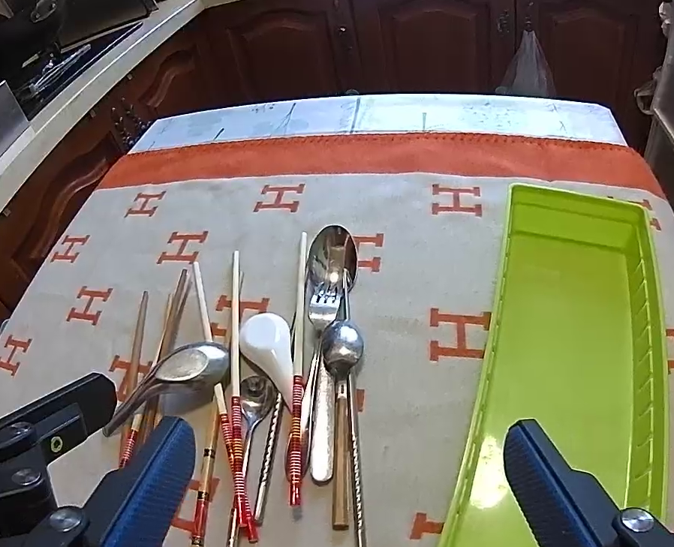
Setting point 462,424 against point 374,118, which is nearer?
point 462,424

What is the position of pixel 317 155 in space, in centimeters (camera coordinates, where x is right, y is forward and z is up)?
(-2.1, 50.1, 13.1)

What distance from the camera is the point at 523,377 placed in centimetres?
28.5

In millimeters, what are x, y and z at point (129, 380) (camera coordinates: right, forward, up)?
(-168, 338, -84)

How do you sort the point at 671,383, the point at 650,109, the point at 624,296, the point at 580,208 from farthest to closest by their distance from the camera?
1. the point at 650,109
2. the point at 580,208
3. the point at 624,296
4. the point at 671,383

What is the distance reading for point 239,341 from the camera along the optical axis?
1.114 ft

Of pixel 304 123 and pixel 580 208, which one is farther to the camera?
pixel 304 123

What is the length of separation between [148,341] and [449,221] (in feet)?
0.918

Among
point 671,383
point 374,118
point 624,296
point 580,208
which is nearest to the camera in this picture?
point 671,383

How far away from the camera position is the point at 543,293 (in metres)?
0.326

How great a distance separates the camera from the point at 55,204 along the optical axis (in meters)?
0.607

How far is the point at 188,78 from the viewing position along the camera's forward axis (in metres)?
0.947

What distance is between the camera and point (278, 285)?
0.381 meters

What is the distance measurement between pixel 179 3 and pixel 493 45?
73.5cm

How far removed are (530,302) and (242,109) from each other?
49.2cm

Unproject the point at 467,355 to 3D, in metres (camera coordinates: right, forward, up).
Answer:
(0.090, 0.306, -0.056)

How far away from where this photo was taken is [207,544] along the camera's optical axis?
246 millimetres

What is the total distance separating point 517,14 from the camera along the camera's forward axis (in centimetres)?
85.1

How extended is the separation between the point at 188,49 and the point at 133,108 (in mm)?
262

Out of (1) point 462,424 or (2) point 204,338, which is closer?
(1) point 462,424

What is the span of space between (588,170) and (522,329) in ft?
0.715

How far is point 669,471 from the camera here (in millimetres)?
216

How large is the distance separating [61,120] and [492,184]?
0.603 metres
